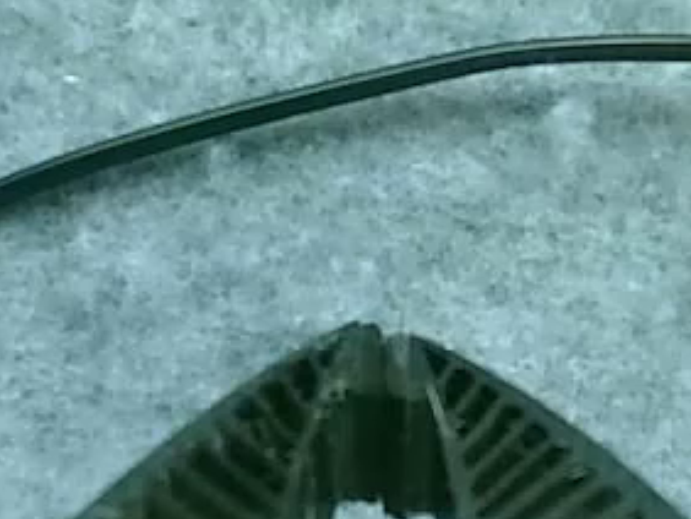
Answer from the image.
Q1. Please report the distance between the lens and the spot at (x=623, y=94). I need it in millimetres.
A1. Approx. 148 mm.

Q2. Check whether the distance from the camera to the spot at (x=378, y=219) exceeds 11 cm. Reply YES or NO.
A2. YES.

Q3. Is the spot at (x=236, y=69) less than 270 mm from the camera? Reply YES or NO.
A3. YES.

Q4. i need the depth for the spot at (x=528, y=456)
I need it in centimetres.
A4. Approx. 10.3 cm.

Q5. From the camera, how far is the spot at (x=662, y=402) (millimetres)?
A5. Approx. 145 mm.

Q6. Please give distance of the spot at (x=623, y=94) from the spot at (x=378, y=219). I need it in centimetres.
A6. Approx. 3.8 cm.

